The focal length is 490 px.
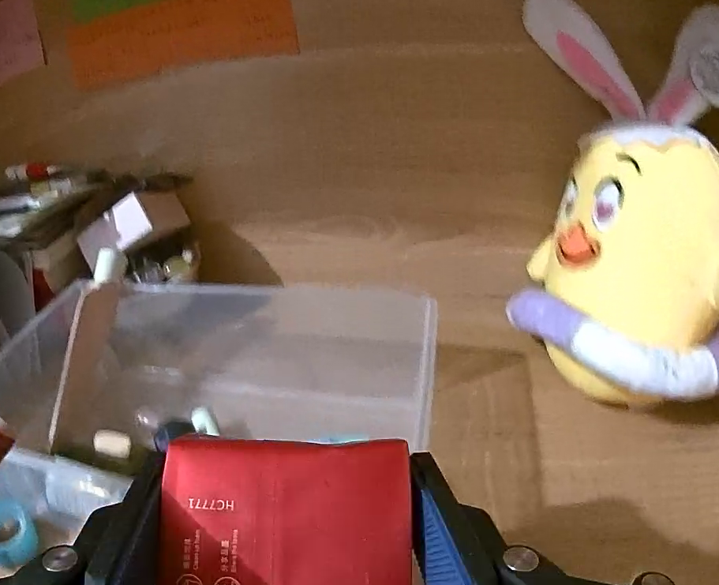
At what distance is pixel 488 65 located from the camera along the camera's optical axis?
12.99 inches

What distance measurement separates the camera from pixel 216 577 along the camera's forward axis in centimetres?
8.3

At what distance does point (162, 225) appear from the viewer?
0.369m

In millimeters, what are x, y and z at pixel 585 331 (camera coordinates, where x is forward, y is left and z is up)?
(243, -122, -18)

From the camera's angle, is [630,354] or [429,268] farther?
[429,268]

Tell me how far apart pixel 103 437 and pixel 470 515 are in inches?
8.54

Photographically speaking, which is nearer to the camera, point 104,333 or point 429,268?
point 104,333

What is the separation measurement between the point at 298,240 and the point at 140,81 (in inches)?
7.85

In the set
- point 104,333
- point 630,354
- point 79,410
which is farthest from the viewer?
point 104,333

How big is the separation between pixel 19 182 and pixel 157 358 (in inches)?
10.14

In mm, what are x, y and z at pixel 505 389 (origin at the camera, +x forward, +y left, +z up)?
(320, -101, -64)

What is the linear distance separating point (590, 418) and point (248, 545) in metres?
0.271

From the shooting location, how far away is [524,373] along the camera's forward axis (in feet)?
1.097

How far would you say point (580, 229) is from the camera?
0.275 metres

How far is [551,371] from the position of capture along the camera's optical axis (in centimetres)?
33.3

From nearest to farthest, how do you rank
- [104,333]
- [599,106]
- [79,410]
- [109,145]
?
[79,410] → [104,333] → [599,106] → [109,145]

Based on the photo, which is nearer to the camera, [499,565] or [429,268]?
[499,565]

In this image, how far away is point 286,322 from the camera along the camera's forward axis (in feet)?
1.001

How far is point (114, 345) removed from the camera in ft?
1.125

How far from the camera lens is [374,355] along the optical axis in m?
0.307

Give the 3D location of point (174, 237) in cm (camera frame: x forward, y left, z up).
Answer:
(40.3, 16.0, 5.1)

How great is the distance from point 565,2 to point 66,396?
419mm

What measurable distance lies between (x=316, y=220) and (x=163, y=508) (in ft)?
1.110
